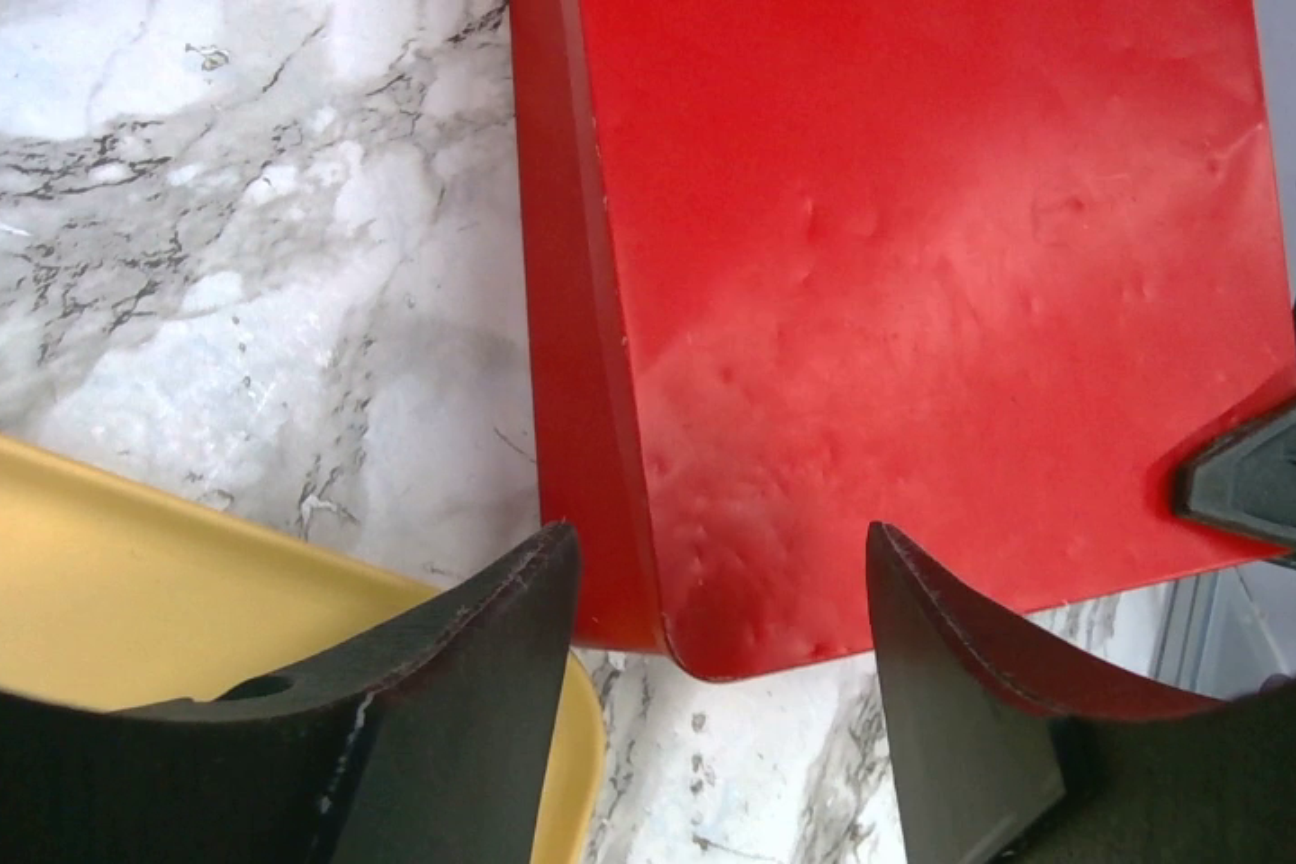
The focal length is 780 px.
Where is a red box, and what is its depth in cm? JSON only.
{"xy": [911, 301], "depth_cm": 18.7}
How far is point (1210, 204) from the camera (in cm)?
22.1
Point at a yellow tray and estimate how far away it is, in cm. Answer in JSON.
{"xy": [132, 611], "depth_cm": 15.0}
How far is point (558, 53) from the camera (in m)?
0.20
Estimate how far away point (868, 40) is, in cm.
18.7
